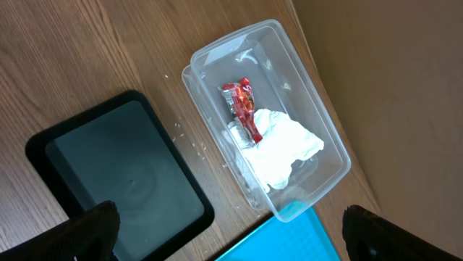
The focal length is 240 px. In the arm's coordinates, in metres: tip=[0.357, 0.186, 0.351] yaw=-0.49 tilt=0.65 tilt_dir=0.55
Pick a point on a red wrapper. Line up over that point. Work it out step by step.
Red wrapper: pixel (236, 90)
Spot straight below the gripper: (161, 166)
Error right in the picture ≈ 0.138 m
Error up in the picture ≈ 0.149 m
Picture right, in the arm's axes = (cos(yaw), sin(yaw)) = (cos(-0.49), sin(-0.49)) = (0.882, -0.471)
Picture up, in the arm's axes = (-sin(yaw), cos(yaw)) = (0.471, 0.882)
Move = error right × picture right + error up × picture up = 0.138 × (0.882, -0.471) + 0.149 × (0.471, 0.882) = (0.192, 0.066) m
New position = tip + move = (0.357, 0.186) + (0.192, 0.066) = (0.549, 0.252) m
Distance to move = √(0.192² + 0.066²) = 0.203 m
Lined up already (within 0.02 m)? 0.203 ≥ 0.02, so no
